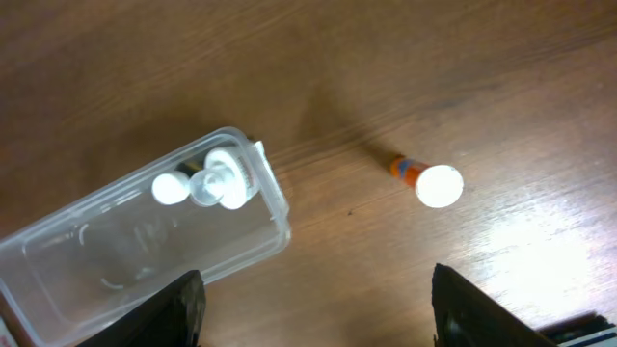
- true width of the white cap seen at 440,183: 37 mm.
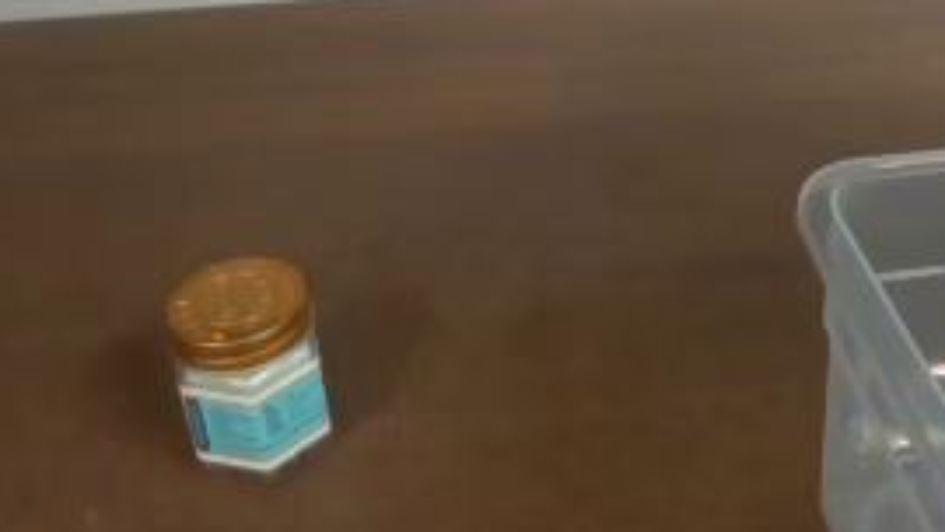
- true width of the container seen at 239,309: 38 mm.
